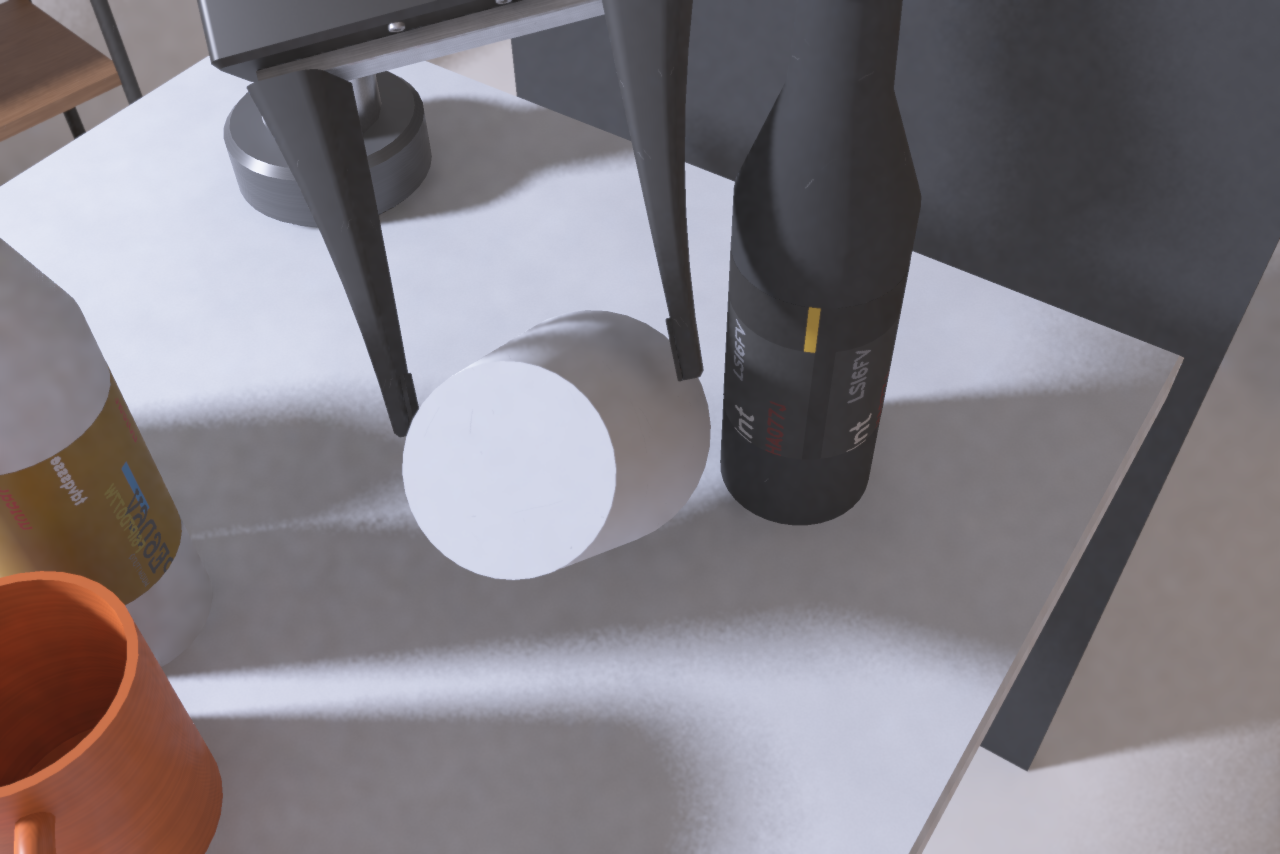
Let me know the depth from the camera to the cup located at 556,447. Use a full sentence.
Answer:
The distance from the camera to the cup located at 556,447 comes out to 0.338 metres.
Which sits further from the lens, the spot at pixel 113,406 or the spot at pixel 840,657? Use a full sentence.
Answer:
Between the spot at pixel 113,406 and the spot at pixel 840,657, the one that lies farther from the camera is the spot at pixel 840,657.
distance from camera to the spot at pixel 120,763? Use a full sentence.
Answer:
Measured from the camera, the spot at pixel 120,763 is 0.346 metres away.
